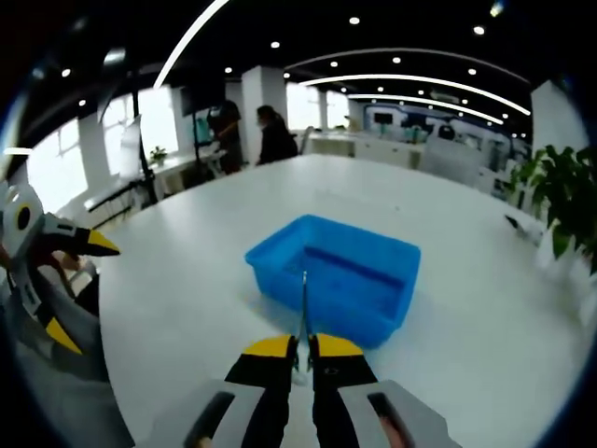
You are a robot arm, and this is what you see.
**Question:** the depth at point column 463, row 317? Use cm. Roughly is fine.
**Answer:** 17 centimeters from the camera.

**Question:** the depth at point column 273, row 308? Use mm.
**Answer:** Maybe 211 millimeters.

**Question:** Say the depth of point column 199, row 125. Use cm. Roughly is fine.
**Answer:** 139 centimeters.

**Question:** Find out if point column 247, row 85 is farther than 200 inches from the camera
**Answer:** no

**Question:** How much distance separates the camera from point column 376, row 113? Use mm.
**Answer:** About 4296 millimeters.

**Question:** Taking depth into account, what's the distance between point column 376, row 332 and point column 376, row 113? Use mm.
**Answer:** Roughly 5734 millimeters.

